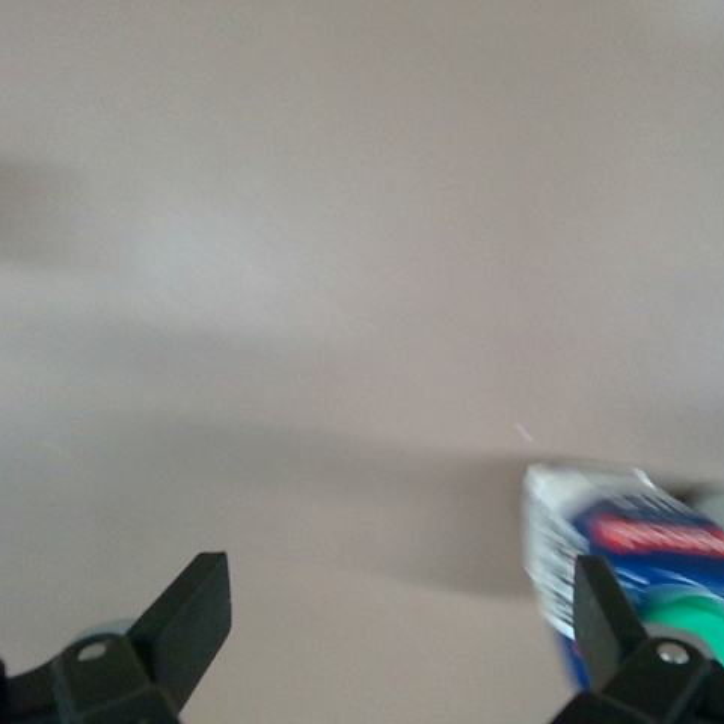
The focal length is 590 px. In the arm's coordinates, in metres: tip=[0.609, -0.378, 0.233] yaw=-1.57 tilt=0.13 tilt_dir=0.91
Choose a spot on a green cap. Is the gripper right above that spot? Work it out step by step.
Green cap: at (709, 617)
Where the gripper would land: (459, 457)
Offset right in the picture ≈ 0.107 m
Offset up in the picture ≈ -0.035 m
Picture right, in the arm's axes = (cos(yaw), sin(yaw)) = (cos(-1.57), sin(-1.57)) = (0.001, -1.000)
Picture up, in the arm's axes = (-sin(yaw), cos(yaw)) = (1.000, 0.001)
Move = offset right × picture right + offset up × picture up = 0.107 × (0.001, -1.000) + (-0.035) × (1.000, 0.001) = (-0.035, -0.107) m
Goal = tip + move = (0.609, -0.378) + (-0.035, -0.107) = (0.574, -0.485) m
Length of the move = √((-0.035)² + (-0.107)²) = 0.113 m
Lined up (within 0.02 m)? 0.113 ≥ 0.02, so no
